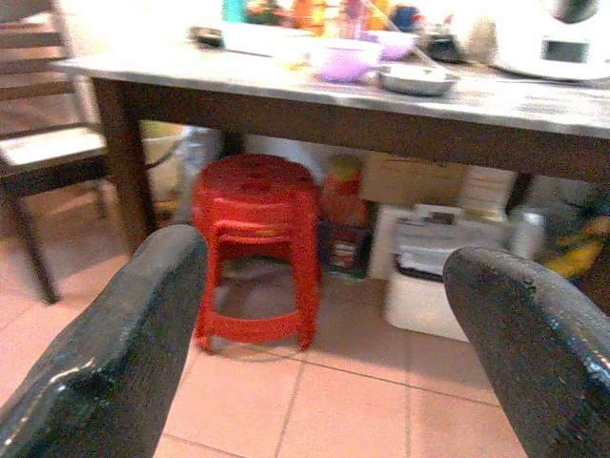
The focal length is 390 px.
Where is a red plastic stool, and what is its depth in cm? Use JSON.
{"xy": [254, 200], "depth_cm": 86.1}
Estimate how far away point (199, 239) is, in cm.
9.6
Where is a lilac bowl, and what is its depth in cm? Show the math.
Pixel: (335, 61)
Edges: (310, 60), (378, 60)
Size in pixels = 378 - 310 = 68 px
Physical size ≈ 12.6 cm
Depth = focal length · physical size / size in pixels = 390 · 12.6 / 68 = 72.3 cm
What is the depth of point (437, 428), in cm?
90.7
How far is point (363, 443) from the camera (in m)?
0.870
